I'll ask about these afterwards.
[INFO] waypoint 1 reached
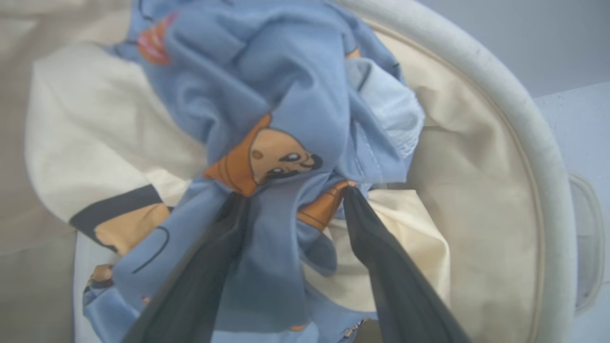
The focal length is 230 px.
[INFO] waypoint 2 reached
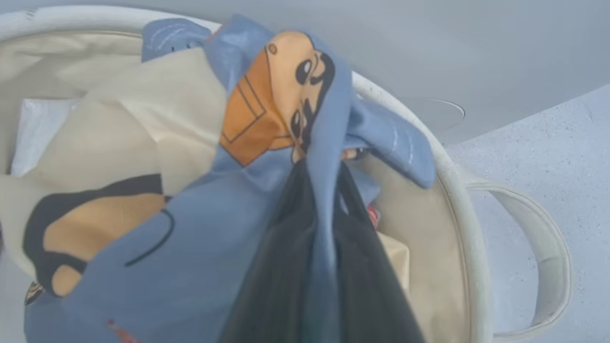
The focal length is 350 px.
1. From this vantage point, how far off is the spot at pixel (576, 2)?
152 mm.
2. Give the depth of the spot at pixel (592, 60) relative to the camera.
202 mm.
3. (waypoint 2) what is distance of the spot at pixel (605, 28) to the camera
170 mm.
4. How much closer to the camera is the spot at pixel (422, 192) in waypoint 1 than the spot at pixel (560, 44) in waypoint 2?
35 mm.
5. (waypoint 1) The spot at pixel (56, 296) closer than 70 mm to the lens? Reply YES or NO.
NO.
